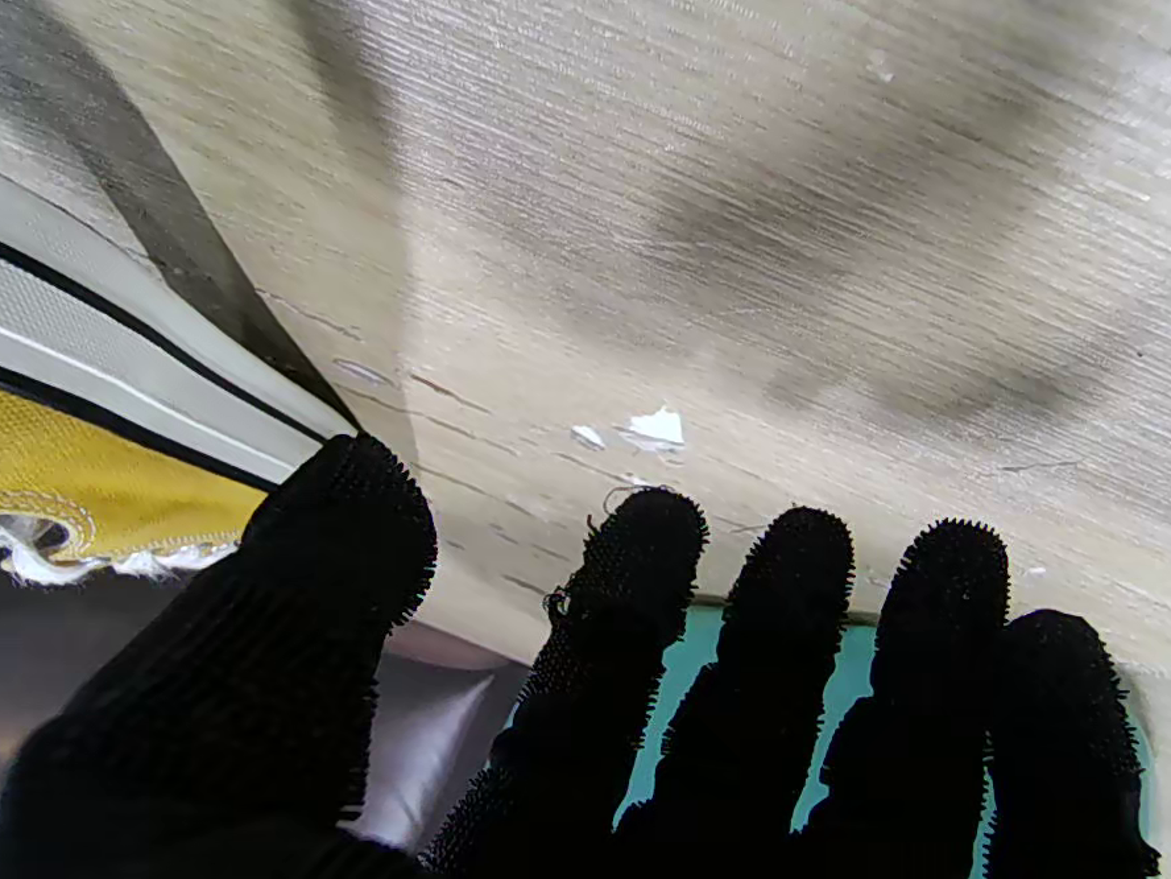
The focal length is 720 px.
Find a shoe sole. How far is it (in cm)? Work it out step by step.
Pixel: (25, 309)
Edge pixels: (36, 400), (96, 233)
Apparent span = sqrt((96 - 36)**2 + (400 - 233)**2) = 177 px
Physical span ~ 3.4 cm
Distance from the camera = focal length * physical span / apparent span = 720 * 3.4 / 177 = 13.8 cm
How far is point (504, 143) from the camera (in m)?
0.115
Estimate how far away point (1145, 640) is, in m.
0.185
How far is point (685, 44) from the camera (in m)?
0.090
